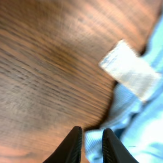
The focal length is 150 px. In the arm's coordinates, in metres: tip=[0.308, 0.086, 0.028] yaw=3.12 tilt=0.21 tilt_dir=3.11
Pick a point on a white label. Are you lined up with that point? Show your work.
White label: pixel (130, 68)
Where the gripper would land: (82, 100)
Error right in the image ≈ 0.040 m
Error up in the image ≈ 0.028 m
Image right, in the arm's axes = (cos(yaw), sin(yaw)) = (cos(3.12), sin(3.12)) = (-1.000, 0.022)
Image up, in the arm's axes = (-sin(yaw), cos(yaw)) = (-0.022, -1.000)
Move = error right × image right + error up × image up = 0.040 × (-1.000, 0.022) + 0.028 × (-0.022, -1.000) = (-0.041, -0.027) m
Goal = tip + move = (0.308, 0.086) + (-0.041, -0.027) = (0.267, 0.059) m
Distance to move = √((-0.041)² + (-0.027)²) = 0.049 m
Lined up (within 0.02 m)? 0.049 ≥ 0.02, so no
